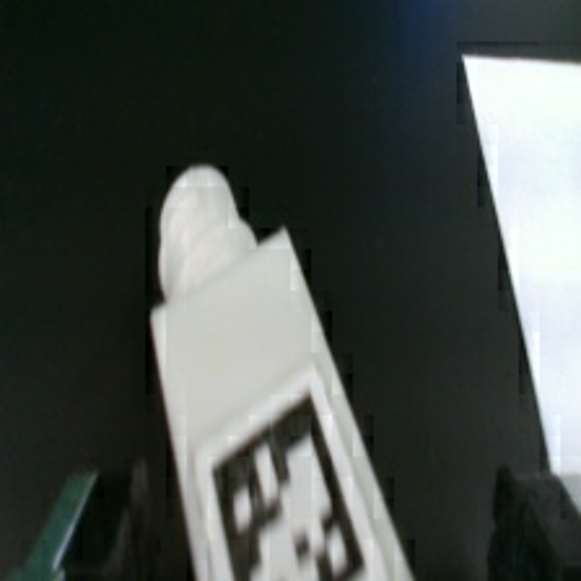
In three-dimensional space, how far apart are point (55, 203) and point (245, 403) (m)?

0.096 m

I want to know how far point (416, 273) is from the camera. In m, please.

0.126 m

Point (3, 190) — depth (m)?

0.138 m

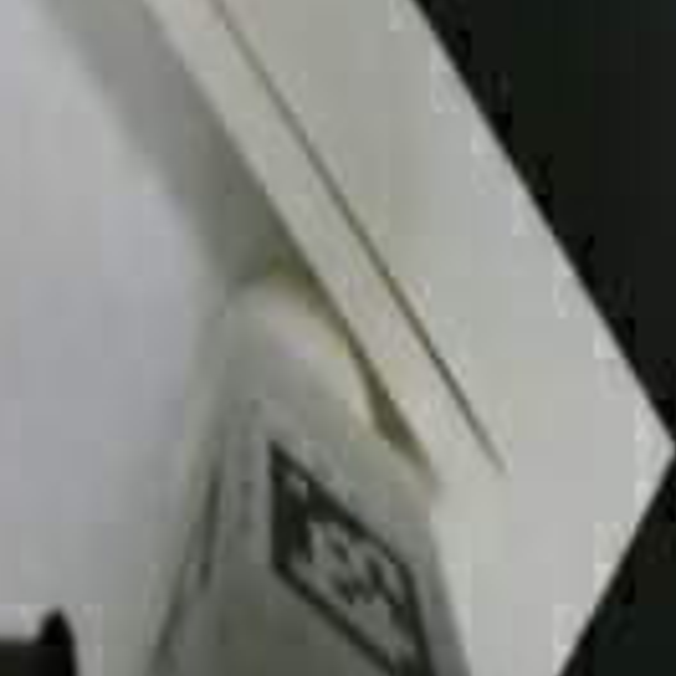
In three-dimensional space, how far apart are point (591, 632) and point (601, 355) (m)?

0.048 m

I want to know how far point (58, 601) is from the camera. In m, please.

0.159 m

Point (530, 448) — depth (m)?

0.134 m

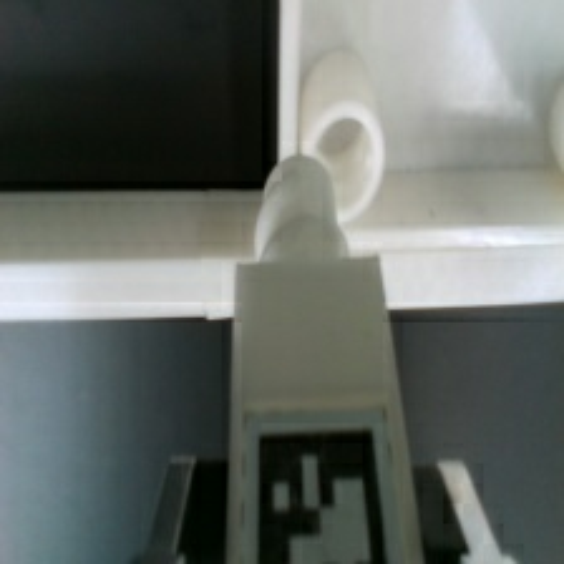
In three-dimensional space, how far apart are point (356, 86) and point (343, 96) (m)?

0.008 m

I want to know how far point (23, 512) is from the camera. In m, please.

0.296 m

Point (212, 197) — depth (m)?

0.191 m

